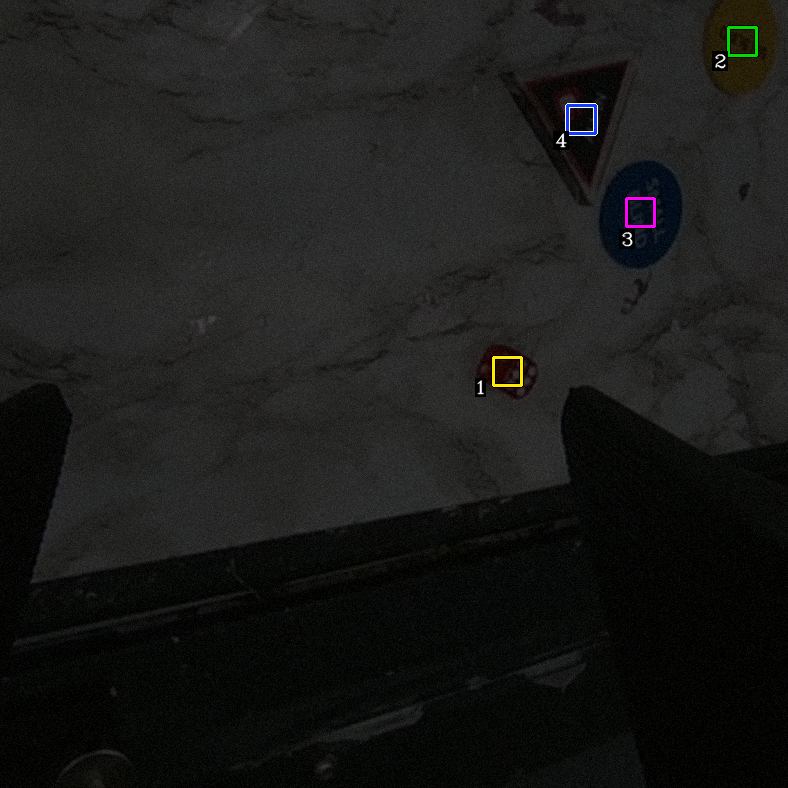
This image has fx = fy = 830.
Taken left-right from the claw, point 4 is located 0.103 m right.
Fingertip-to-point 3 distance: 0.270 m.
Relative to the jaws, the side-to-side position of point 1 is 0.071 m right.
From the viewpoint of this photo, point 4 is 0.343 m away.
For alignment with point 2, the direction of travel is right.
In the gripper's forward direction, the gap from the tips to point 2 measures 0.258 m.
